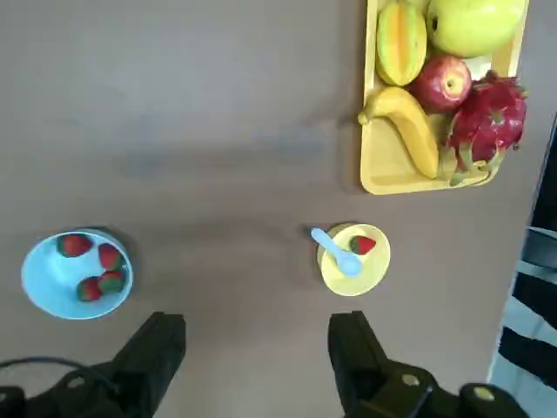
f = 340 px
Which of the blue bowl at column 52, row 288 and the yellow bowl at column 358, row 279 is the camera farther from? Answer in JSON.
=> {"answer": "yellow bowl"}
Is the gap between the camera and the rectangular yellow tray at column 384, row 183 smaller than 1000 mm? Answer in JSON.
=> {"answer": true}
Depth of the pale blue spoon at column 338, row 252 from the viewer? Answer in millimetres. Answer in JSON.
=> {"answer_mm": 513}
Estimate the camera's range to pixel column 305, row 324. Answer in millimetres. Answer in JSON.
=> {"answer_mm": 585}
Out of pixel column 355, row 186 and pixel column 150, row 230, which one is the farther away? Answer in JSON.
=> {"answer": "pixel column 355, row 186"}
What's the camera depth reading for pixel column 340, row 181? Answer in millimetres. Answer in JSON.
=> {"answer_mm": 528}
